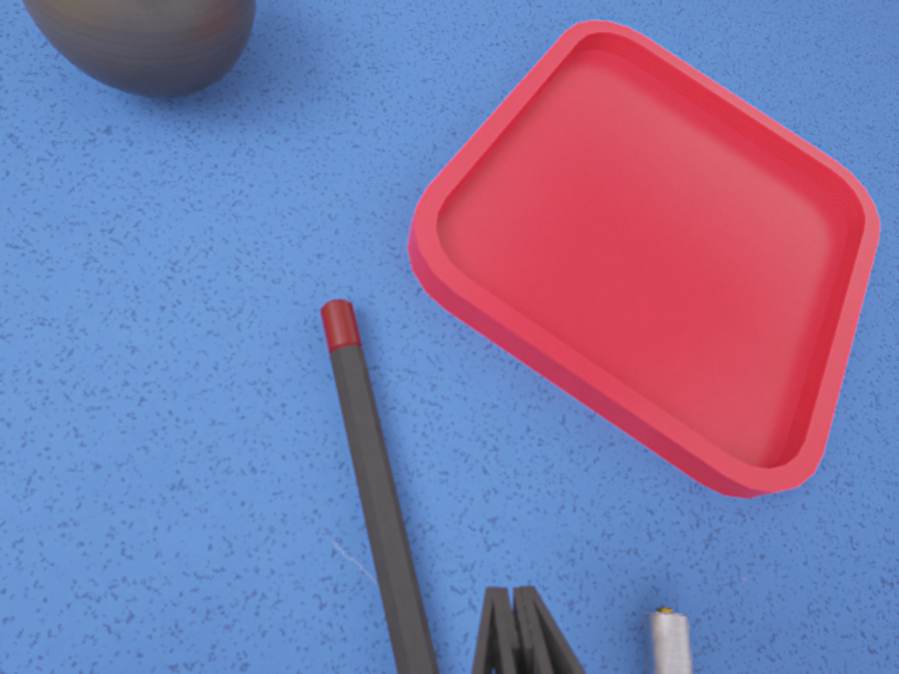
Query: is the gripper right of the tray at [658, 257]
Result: no
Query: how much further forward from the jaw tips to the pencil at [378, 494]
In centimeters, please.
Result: I'd say 3.6 centimetres.
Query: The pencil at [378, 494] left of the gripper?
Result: yes
